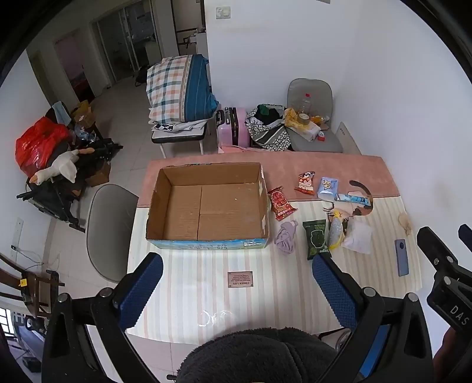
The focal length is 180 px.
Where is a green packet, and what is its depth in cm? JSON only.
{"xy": [316, 239], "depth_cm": 50.6}
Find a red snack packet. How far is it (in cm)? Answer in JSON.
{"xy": [281, 202], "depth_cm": 56.9}
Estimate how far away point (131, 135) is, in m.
1.845
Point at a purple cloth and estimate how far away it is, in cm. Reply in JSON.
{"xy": [285, 237], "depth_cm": 50.3}
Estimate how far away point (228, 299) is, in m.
0.455
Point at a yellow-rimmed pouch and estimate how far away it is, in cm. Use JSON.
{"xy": [335, 233], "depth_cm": 50.9}
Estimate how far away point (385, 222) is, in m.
0.549
